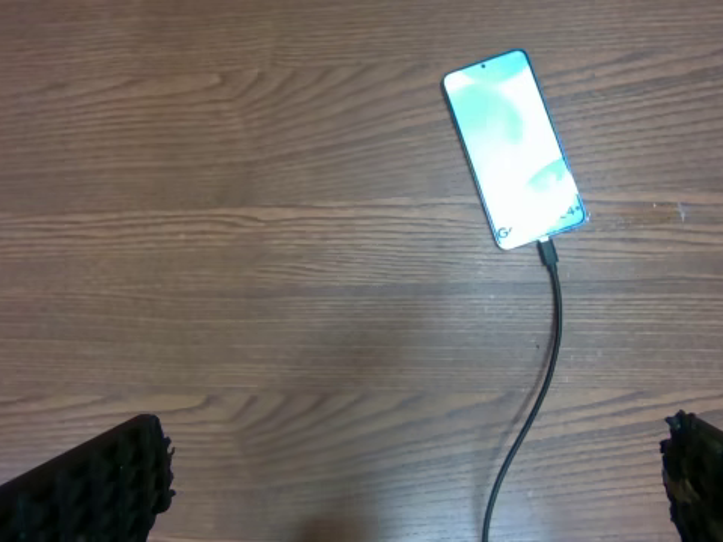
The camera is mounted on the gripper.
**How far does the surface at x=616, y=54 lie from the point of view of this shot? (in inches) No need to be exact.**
Roughly 15 inches.

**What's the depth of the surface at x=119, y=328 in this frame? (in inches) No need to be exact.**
Roughly 18 inches.

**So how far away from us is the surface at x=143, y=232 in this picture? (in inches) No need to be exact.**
Roughly 18 inches.

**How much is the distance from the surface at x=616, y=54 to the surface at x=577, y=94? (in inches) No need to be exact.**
Roughly 2 inches.

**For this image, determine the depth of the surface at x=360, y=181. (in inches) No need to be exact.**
Roughly 17 inches.

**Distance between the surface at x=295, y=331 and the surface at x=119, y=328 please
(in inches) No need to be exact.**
Roughly 6 inches.

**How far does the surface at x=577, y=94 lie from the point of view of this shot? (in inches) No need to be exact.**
Roughly 16 inches.

